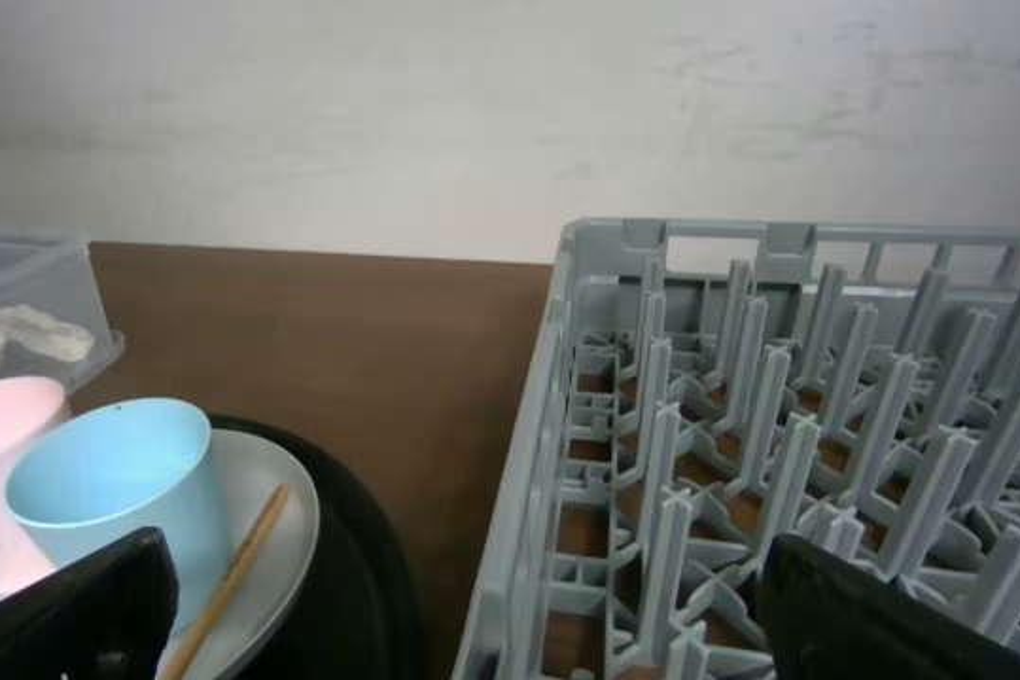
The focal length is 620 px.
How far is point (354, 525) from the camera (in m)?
0.315
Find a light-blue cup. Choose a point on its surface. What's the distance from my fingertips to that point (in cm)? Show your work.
Where the fingertips would meet: at (462, 563), depth ≈ 9.5 cm
Light-blue cup: at (114, 478), depth ≈ 28.3 cm
Forward = object depth - fingertip depth = 28.3 - 9.5 = 18.8 cm
Right of the fingertips ≈ -16.2 cm
Down from the fingertips ≈ 3.1 cm
Total distance = sqrt(forward^2 + right^2 + down^2) = sqrt(18.8^2 + (-16.2)^2 + 3.1^2) = 25.0 cm
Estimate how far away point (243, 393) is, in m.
0.454
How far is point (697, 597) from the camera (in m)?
0.255
